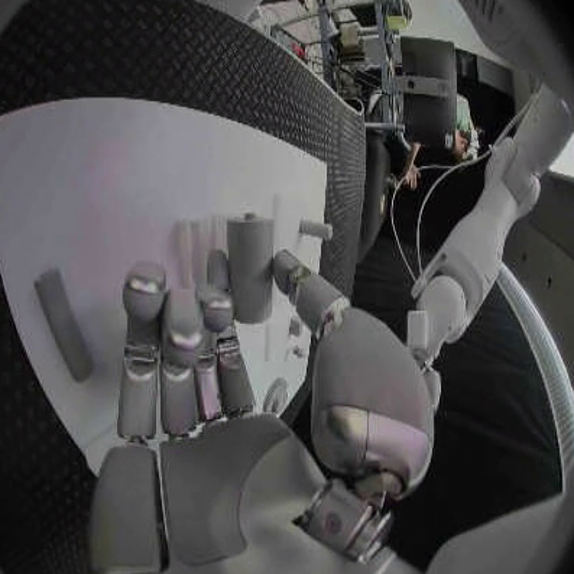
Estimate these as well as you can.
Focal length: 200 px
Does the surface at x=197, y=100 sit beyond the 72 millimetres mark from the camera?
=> yes
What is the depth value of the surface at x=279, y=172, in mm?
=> about 200 millimetres
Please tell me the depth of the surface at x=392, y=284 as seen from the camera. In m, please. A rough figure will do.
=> about 1.83 metres
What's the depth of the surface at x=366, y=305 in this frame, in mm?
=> about 1605 millimetres
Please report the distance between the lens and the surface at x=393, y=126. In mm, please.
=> about 839 millimetres
